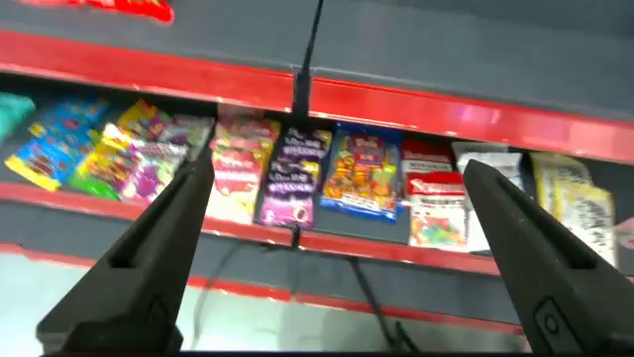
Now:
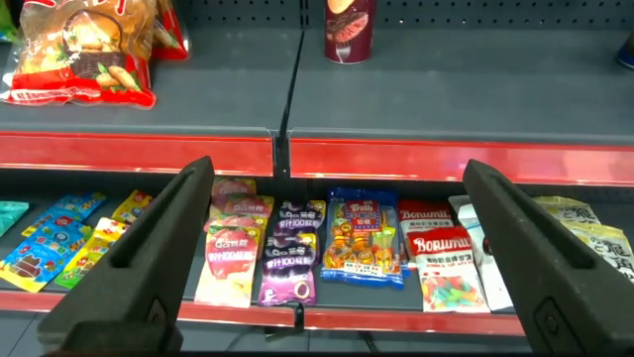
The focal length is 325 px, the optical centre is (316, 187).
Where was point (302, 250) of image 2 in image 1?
[304, 177]
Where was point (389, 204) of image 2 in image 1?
[394, 143]
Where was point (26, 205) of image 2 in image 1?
[29, 101]
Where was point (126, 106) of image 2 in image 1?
[142, 18]
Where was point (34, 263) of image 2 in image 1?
[45, 161]
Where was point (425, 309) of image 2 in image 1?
[411, 244]
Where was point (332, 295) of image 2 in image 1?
[328, 221]
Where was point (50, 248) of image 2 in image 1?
[59, 149]
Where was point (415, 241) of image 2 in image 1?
[413, 181]
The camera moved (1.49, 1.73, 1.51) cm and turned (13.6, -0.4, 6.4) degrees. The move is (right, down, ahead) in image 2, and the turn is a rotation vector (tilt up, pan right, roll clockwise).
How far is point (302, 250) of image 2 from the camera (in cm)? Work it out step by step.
Same point in image 1: (304, 177)
Lens distortion: small
With the camera's turn undone = (304, 177) rotated by (-13.6, 0.4, -6.4) degrees = (309, 256)
Disparity in x = 309 − 302 = 7 px, too small to triangulate
Estimated depth ≈ 65.9 cm
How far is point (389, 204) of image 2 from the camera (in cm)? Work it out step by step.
Same point in image 1: (394, 143)
Lens distortion: small
With the camera's turn undone = (394, 143) rotated by (-13.6, 0.4, -6.4) degrees = (395, 212)
Disparity in y = 212 − 204 = 8 px, too small to triangulate
Estimated depth ≈ 71.9 cm
